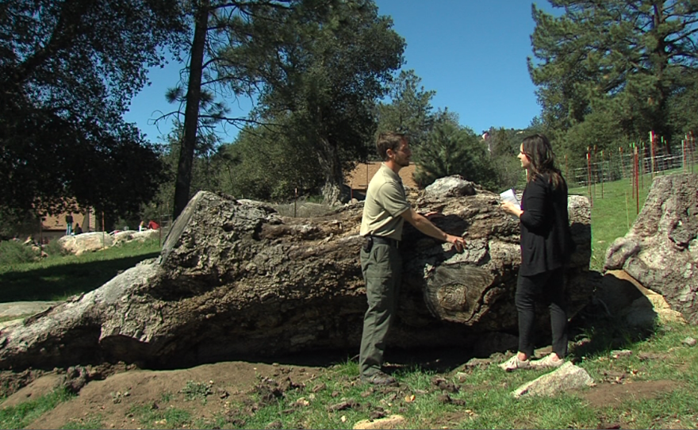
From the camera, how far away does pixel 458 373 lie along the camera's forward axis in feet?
16.4

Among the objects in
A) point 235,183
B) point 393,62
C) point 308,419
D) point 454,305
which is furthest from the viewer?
point 235,183

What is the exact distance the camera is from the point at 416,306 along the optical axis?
17.8ft

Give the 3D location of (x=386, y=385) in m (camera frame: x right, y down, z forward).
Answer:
(0.30, 1.38, 4.65)

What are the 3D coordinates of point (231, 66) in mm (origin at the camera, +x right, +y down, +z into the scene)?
(-2923, -3691, 14352)

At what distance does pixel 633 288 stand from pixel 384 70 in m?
26.2

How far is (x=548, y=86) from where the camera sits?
4684 cm

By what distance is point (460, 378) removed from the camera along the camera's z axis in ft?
15.8

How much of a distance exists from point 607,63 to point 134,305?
109 ft

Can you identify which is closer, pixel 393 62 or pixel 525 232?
pixel 525 232

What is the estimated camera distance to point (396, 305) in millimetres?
5016

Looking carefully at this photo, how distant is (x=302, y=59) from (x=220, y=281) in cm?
1323

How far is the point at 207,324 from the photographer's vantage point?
5.47 meters

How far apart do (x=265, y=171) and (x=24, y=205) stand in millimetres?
21007

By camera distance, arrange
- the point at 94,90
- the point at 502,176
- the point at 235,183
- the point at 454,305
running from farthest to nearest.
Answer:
the point at 502,176, the point at 235,183, the point at 94,90, the point at 454,305

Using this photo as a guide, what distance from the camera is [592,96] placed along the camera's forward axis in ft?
111

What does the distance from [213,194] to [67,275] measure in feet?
36.0

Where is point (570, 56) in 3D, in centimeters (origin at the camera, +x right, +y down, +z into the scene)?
(1331, -950, 3472)

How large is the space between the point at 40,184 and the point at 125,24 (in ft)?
14.5

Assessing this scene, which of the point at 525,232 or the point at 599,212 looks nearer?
the point at 525,232

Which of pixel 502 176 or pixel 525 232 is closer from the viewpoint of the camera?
pixel 525 232

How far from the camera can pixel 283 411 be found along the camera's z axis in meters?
4.42

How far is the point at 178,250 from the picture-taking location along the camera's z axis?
532 centimetres
